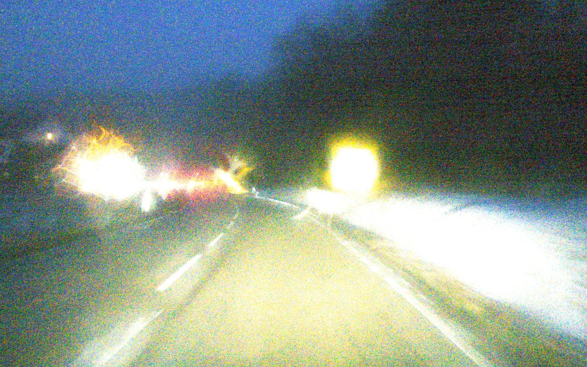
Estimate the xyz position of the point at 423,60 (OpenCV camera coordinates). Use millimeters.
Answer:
(5689, -5119, 24139)

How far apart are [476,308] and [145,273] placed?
5.69 meters

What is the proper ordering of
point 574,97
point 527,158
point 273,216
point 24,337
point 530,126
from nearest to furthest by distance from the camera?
point 24,337, point 574,97, point 530,126, point 527,158, point 273,216

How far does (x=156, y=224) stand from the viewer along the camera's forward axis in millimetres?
27789

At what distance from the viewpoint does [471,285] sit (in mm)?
8067

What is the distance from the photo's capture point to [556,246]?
8493mm

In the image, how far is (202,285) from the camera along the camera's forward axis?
8.53 m

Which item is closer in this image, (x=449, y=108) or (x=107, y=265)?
(x=107, y=265)

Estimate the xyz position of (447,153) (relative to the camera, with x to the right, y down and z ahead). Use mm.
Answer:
(6837, -1262, 24443)

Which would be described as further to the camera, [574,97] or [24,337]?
[574,97]

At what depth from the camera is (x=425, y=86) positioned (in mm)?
25430

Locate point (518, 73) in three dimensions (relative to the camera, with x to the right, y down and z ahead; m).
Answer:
(6.71, -3.12, 16.39)

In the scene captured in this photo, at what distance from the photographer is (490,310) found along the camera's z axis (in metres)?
6.33

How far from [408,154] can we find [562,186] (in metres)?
13.0

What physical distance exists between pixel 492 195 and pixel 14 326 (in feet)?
45.2

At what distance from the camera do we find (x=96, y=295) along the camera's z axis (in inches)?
308

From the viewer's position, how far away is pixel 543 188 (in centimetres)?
1345

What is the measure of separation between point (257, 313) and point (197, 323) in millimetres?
760

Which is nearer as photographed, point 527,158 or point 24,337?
point 24,337

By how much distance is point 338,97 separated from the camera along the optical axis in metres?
27.0

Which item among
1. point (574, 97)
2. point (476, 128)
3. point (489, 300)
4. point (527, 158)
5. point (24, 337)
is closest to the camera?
point (24, 337)

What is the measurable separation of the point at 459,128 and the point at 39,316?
1836cm

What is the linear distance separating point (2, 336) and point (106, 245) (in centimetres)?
842
